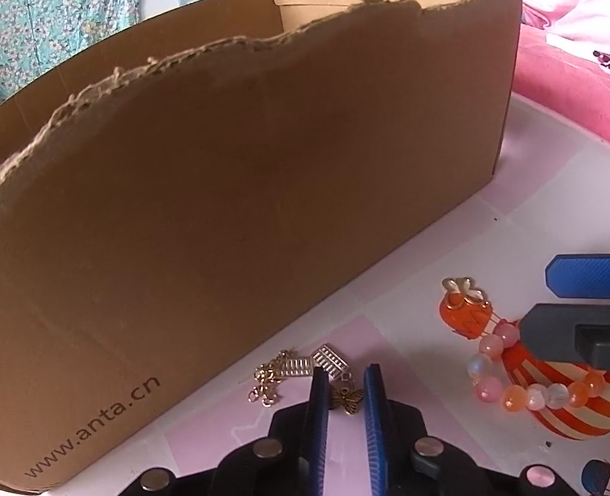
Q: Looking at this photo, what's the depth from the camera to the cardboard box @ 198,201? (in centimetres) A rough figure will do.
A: 9 centimetres
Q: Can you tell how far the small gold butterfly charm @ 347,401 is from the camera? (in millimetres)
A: 118 millimetres
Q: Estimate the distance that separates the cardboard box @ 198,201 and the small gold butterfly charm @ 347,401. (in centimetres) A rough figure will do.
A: 8 centimetres
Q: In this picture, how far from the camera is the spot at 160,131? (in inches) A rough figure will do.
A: 3 inches
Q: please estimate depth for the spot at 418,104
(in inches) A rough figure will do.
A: 5 inches
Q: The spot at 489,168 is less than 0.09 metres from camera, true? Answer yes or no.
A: no
